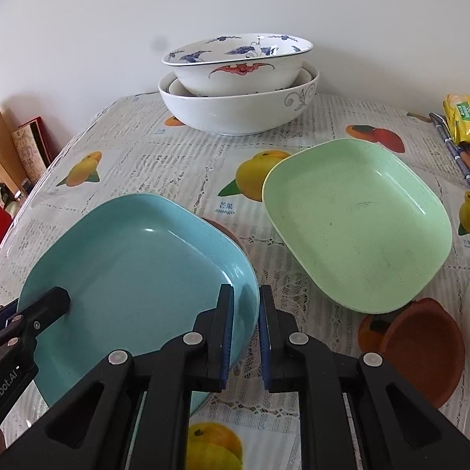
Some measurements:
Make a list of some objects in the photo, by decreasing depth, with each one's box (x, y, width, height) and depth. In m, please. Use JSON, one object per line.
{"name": "white bowl", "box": [159, 62, 160, 74], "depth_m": 0.213}
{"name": "green plate", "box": [262, 139, 190, 175], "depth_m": 0.183}
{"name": "blue floral white bowl", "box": [163, 33, 150, 64], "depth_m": 0.180}

